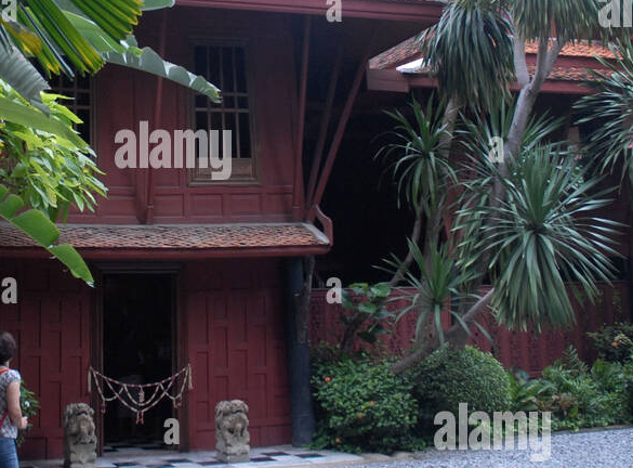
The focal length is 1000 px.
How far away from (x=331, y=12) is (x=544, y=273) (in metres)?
3.52

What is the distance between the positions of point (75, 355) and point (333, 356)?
10.2 feet

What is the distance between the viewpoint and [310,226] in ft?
37.7

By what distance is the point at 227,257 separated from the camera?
11.1 m

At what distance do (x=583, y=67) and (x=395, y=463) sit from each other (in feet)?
24.2

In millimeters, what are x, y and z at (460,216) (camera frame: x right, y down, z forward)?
(1609, -208, 11710)

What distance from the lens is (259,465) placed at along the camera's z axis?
401 inches

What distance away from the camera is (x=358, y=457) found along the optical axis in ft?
35.0

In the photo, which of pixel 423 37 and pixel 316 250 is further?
pixel 423 37

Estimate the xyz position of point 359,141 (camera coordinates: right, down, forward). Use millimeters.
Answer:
(656, -1448, 15812)

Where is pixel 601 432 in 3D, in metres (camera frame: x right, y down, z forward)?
(3.31, 2.34, 12.50)

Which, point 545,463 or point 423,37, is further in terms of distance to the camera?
point 423,37

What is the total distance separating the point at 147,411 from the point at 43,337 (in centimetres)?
227

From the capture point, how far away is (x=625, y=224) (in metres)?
15.5

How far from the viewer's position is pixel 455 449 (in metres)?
11.3

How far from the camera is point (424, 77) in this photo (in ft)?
44.6

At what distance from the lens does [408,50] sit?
1492 cm

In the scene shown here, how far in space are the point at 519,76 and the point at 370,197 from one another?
4389mm

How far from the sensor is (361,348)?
12.4 metres

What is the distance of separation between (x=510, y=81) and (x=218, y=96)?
750 cm

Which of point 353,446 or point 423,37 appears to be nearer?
point 353,446
